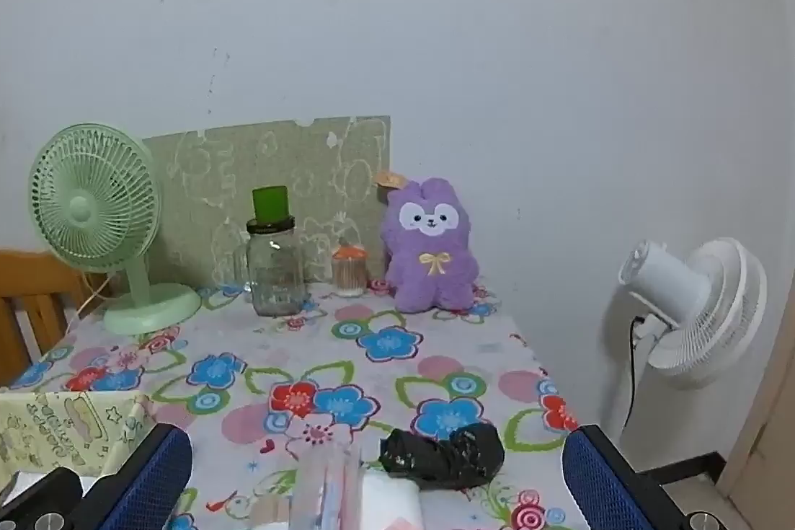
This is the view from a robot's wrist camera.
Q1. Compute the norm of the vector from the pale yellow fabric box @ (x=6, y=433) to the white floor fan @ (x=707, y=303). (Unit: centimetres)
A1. roughly 95.2 centimetres

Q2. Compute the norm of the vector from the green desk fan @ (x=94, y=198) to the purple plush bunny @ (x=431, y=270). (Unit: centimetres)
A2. roughly 47.9 centimetres

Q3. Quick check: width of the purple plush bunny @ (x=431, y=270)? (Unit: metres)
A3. roughly 0.119 metres

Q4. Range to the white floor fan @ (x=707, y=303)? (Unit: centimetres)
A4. roughly 59.4 centimetres

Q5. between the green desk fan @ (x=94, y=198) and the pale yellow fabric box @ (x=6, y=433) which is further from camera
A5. the green desk fan

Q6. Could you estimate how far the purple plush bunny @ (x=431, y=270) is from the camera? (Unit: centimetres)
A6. roughly 63.4 centimetres

